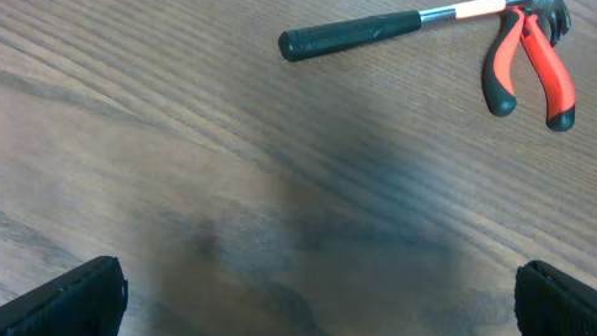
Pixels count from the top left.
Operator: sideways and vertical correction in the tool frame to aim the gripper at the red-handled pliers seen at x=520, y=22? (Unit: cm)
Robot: It's 12.2 centimetres right and 2.9 centimetres up.
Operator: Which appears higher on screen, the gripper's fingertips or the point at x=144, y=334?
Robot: The gripper's fingertips are higher in the picture.
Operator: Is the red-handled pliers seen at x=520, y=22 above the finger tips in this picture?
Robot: Yes.
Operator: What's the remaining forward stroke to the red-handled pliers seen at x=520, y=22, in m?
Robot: Close to 0.182 metres.
